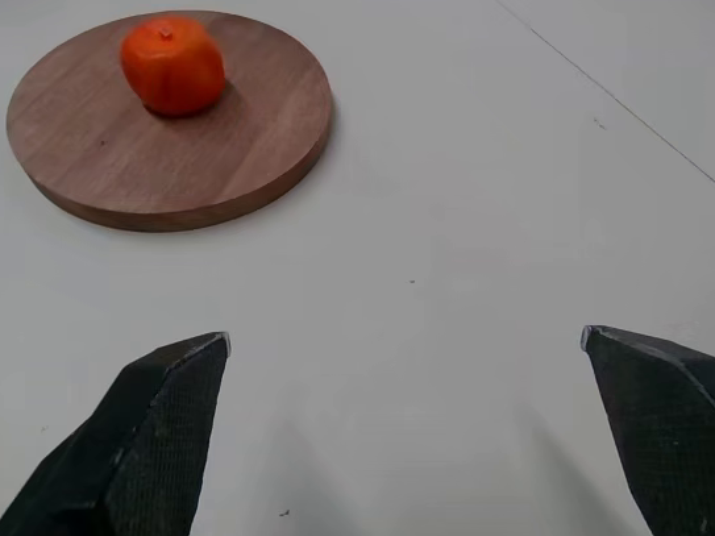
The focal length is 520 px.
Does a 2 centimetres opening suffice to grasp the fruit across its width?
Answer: no
